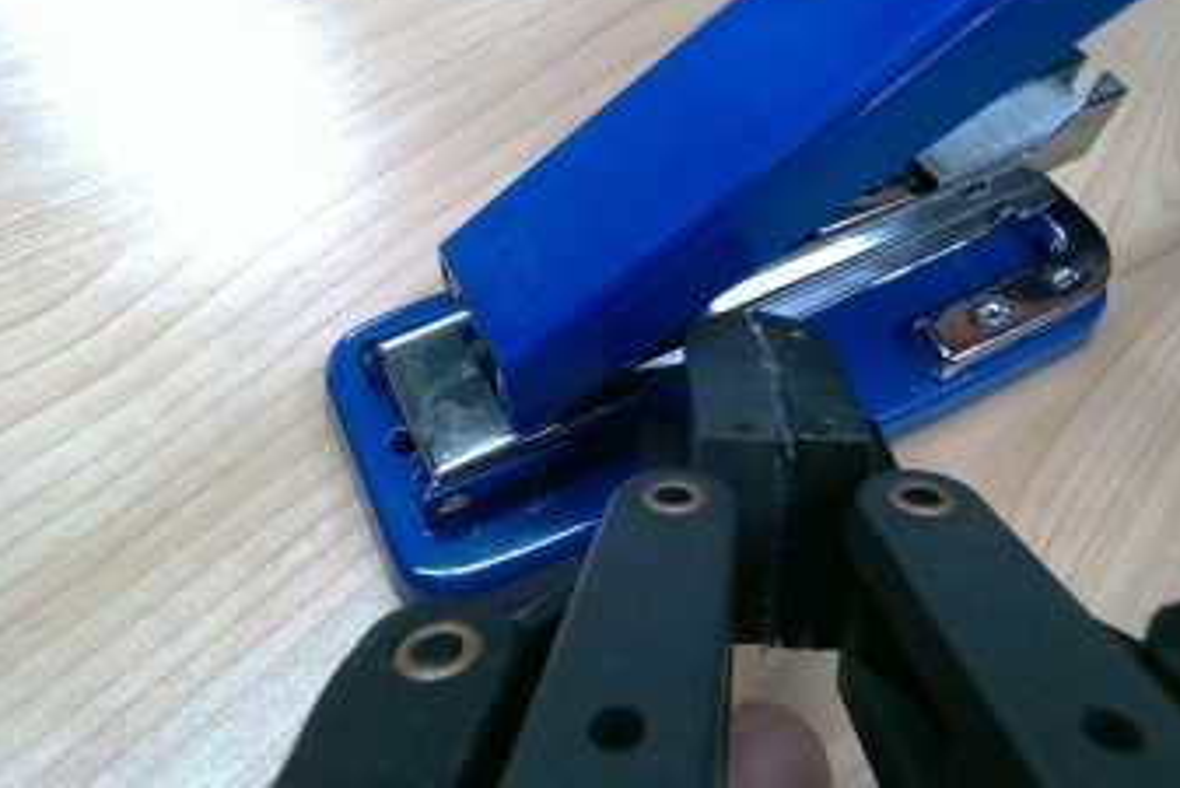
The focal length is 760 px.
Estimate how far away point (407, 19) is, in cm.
18.1
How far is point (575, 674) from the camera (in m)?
0.040
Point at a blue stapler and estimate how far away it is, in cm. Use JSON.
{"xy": [803, 180], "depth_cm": 8.0}
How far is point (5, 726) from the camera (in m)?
0.092
